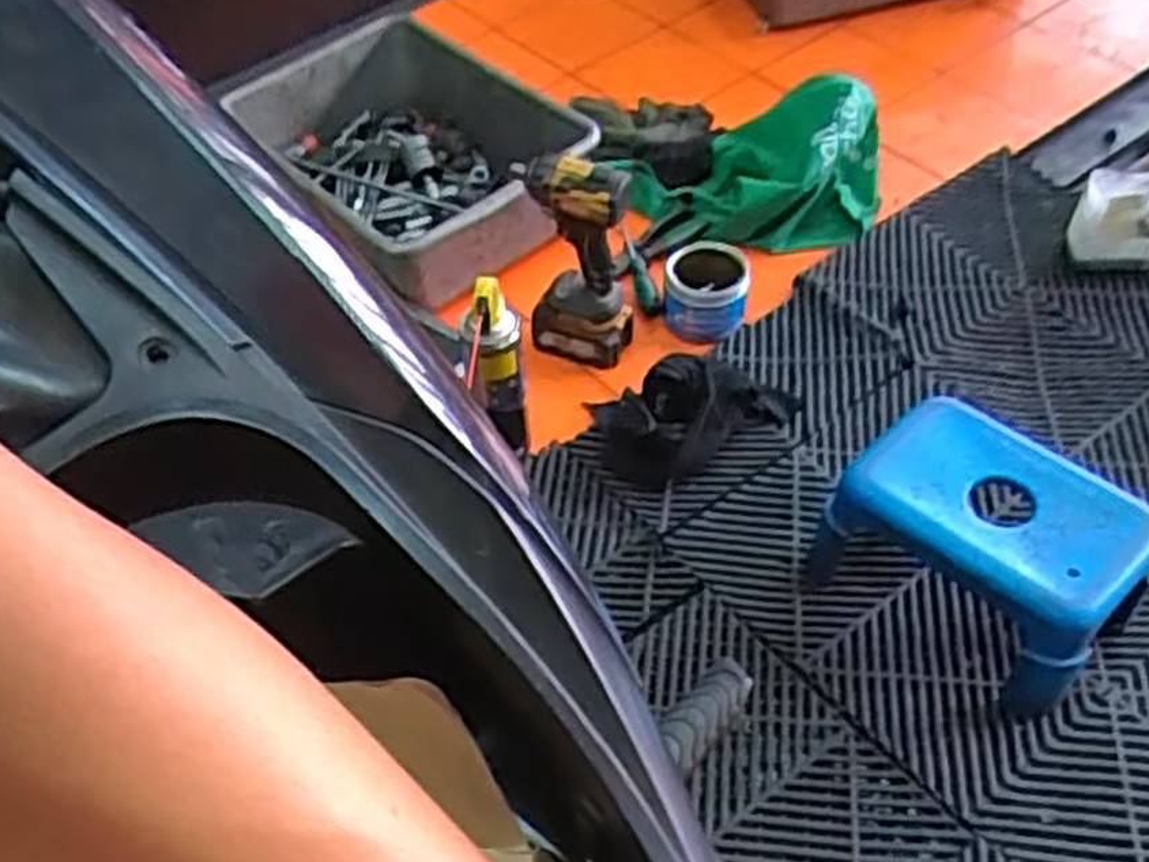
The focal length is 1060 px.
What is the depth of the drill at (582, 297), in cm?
122.8
